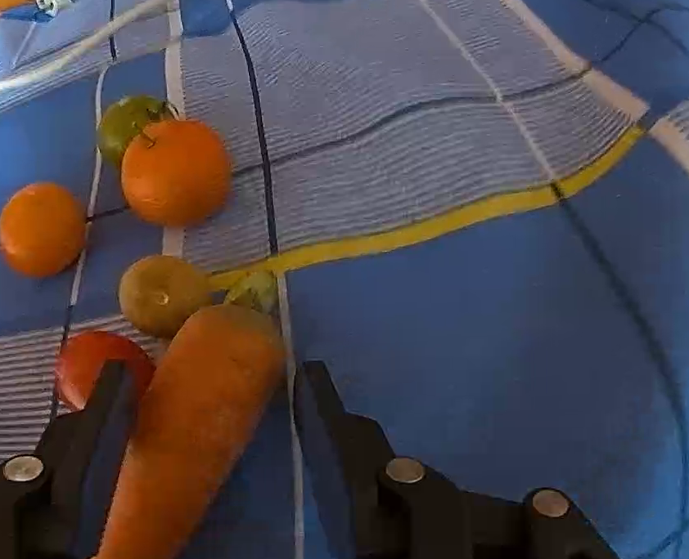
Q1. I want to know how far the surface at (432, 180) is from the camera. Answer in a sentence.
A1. It's about 6 in away.

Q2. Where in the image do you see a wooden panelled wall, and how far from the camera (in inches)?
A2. I can't spot any wooden panelled wall.

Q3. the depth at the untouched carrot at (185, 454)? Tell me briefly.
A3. Estimated at 4 in.

